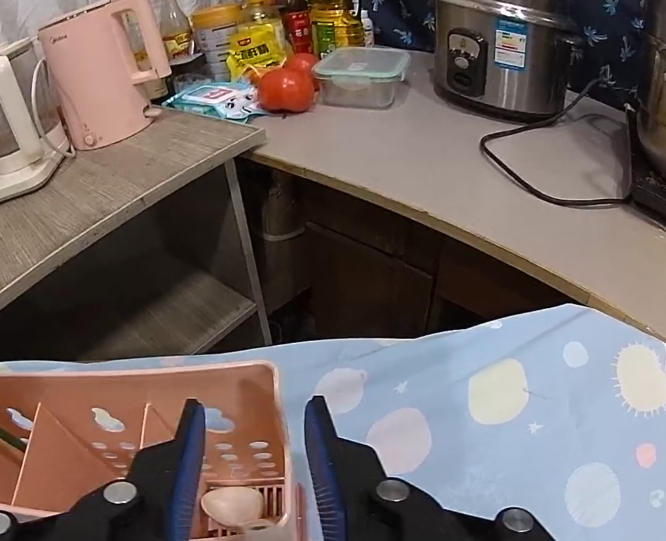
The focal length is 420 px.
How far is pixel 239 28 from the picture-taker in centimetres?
68.4

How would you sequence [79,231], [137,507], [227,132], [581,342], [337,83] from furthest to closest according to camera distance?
[337,83]
[227,132]
[79,231]
[581,342]
[137,507]

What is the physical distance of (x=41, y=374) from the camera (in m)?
0.155

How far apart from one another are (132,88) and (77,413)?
22.02 inches

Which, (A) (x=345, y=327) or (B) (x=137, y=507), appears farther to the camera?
(A) (x=345, y=327)

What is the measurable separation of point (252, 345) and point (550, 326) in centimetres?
63.0

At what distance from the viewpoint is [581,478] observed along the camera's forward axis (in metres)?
0.231

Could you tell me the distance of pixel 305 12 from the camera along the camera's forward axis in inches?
31.12

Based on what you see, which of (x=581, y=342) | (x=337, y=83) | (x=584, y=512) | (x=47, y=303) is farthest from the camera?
(x=47, y=303)

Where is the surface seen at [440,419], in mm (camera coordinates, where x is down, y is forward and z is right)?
(103, 279, 79)

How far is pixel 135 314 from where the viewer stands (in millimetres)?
774

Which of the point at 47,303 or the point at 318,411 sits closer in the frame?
the point at 318,411

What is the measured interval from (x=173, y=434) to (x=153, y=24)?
58.2 cm

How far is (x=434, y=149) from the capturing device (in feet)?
1.799

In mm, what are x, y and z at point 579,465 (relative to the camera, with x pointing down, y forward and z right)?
(128, 237, 182)

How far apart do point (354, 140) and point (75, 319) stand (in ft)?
2.163

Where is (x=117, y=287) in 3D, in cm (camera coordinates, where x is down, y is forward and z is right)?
(3.1, 82.8, -46.5)

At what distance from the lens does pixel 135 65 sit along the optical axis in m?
0.554

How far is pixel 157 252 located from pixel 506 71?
0.808m

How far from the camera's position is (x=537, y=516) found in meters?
0.219

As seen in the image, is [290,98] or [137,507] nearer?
[137,507]

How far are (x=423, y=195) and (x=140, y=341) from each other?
0.572 meters

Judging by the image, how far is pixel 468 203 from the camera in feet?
1.486
